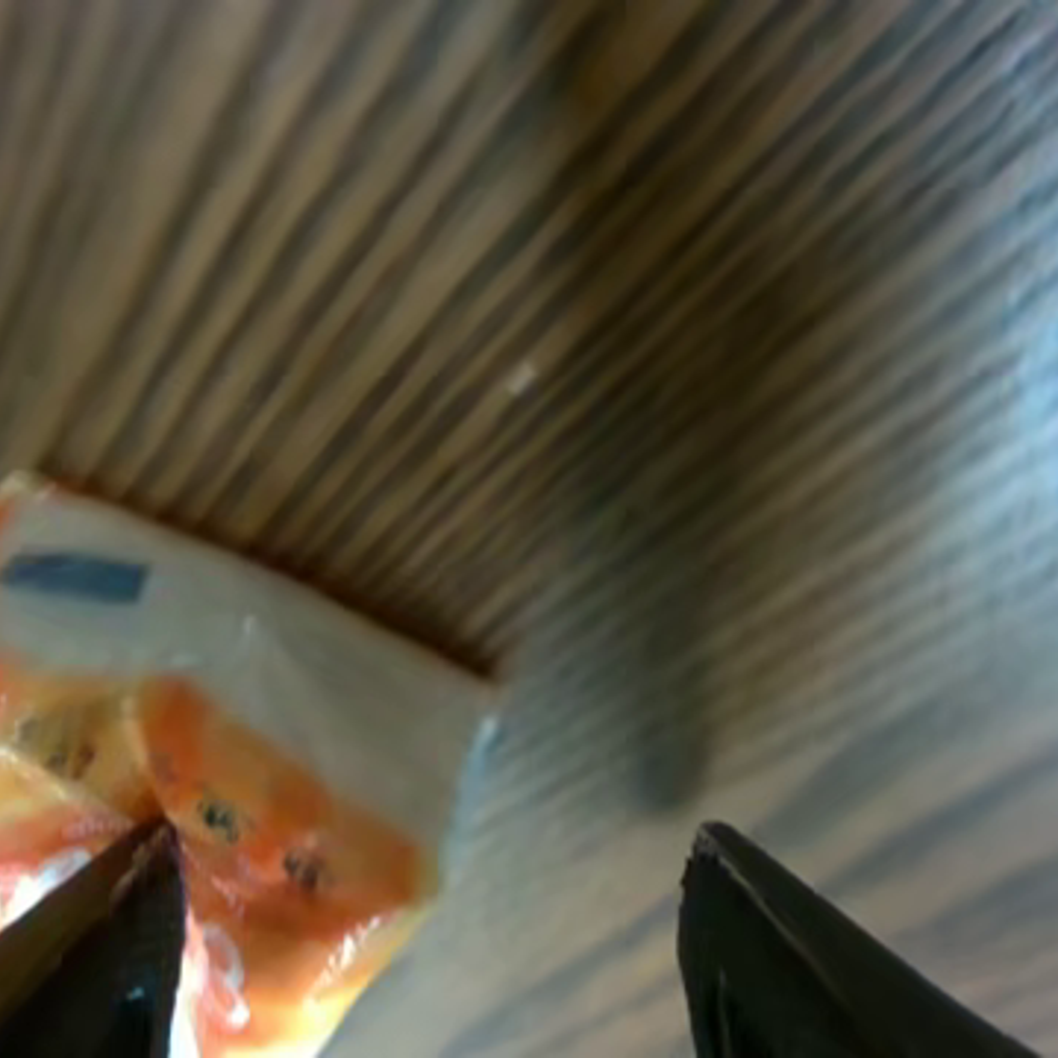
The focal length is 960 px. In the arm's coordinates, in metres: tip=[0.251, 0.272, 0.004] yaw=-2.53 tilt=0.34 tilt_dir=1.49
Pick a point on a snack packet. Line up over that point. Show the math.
Snack packet: pixel (139, 686)
Where the gripper would land: (427, 874)
Gap right in the image ~ -0.024 m
Gap up in the image ~ 0.024 m
Image right, in the arm's axes = (cos(yaw), sin(yaw)) = (cos(-2.53), sin(-2.53)) = (-0.819, -0.574)
Image up, in the arm's axes = (-sin(yaw), cos(yaw)) = (0.574, -0.819)
Move = gap right * image right + gap up * image up = -0.024 * (-0.819, -0.574) + 0.024 * (0.574, -0.819) = (0.033, -0.006) m
Goal = tip + move = (0.251, 0.272) + (0.033, -0.006) = (0.284, 0.266) m
Distance to move = sqrt(0.033**2 + (-0.006)**2) = 0.034 m
Lined up to begin with (within 0.02 m)? 0.034 >= 0.02, so no
